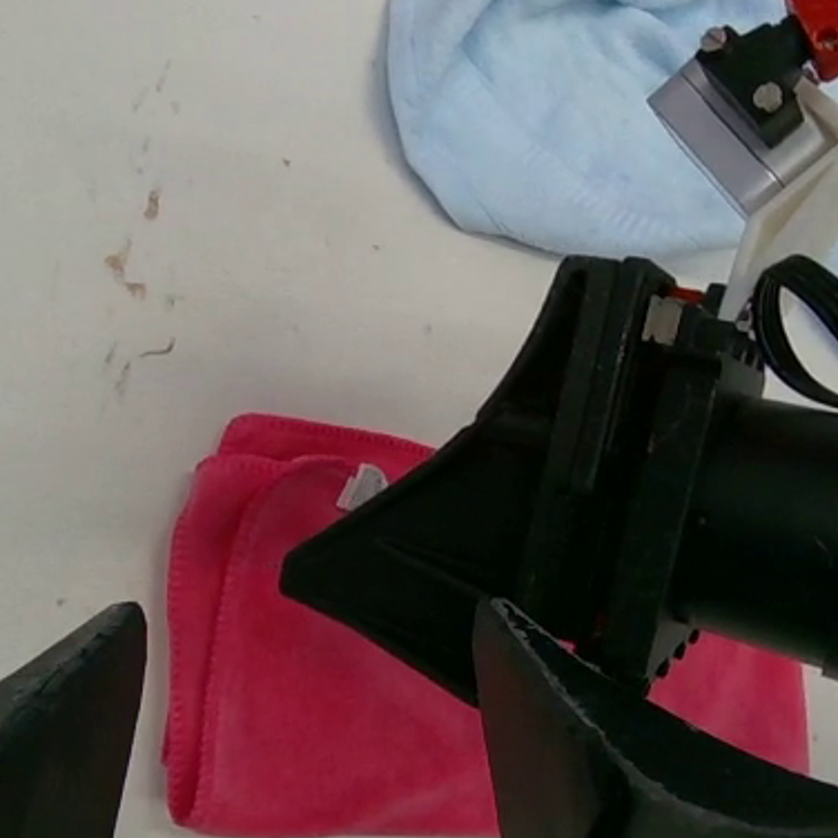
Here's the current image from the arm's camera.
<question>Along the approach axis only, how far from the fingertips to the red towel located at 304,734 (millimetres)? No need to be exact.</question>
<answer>approximately 64 millimeters</answer>
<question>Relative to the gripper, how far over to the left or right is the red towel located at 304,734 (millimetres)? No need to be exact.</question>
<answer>13 millimeters to the left</answer>
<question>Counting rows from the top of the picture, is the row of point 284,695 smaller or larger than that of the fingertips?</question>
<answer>larger</answer>
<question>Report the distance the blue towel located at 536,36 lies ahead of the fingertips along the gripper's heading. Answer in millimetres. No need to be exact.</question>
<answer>approximately 409 millimeters</answer>
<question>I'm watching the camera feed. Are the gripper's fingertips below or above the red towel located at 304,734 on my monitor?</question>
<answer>above</answer>
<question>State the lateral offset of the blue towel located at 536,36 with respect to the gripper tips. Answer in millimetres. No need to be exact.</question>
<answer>107 millimeters to the right</answer>
